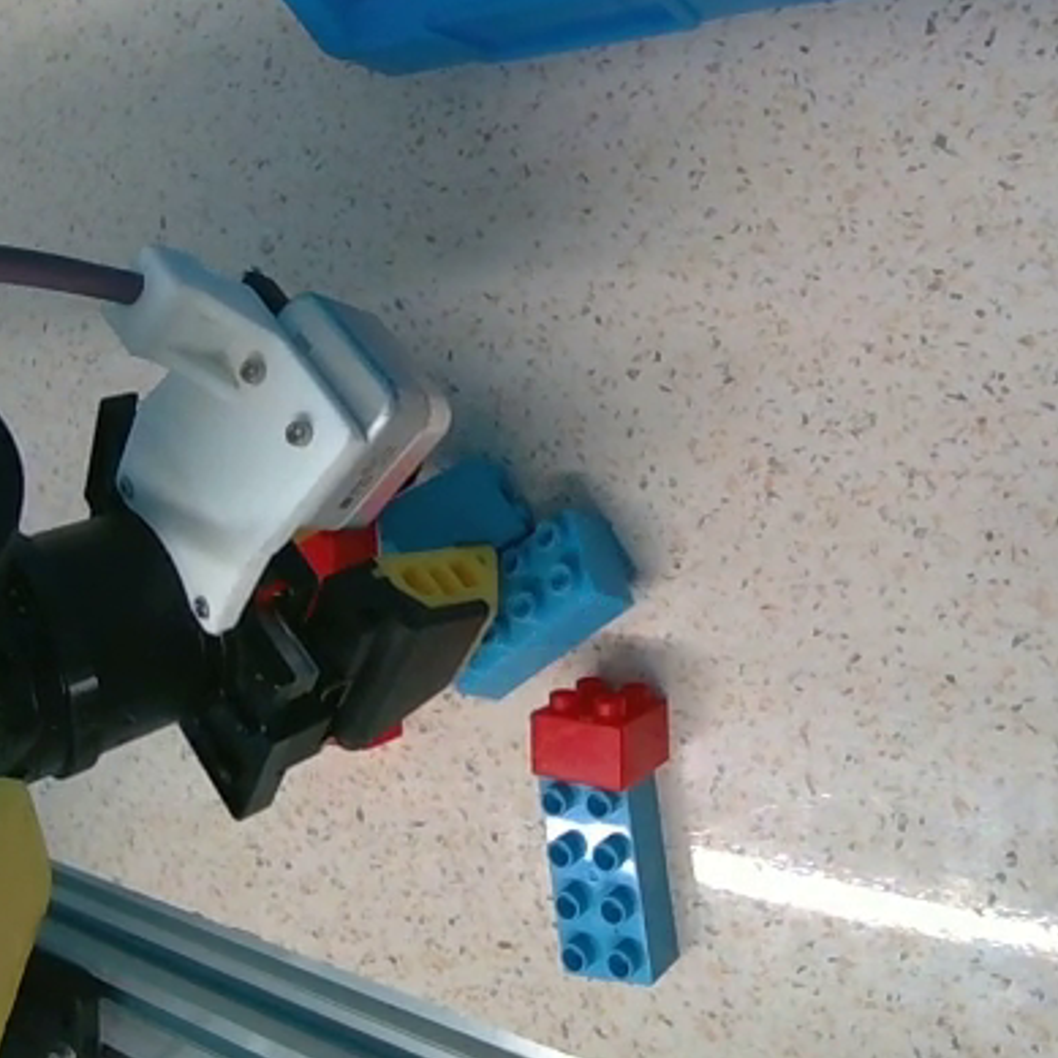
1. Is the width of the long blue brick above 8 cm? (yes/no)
No.
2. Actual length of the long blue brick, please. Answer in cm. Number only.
6.0
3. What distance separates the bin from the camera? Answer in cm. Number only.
28.6
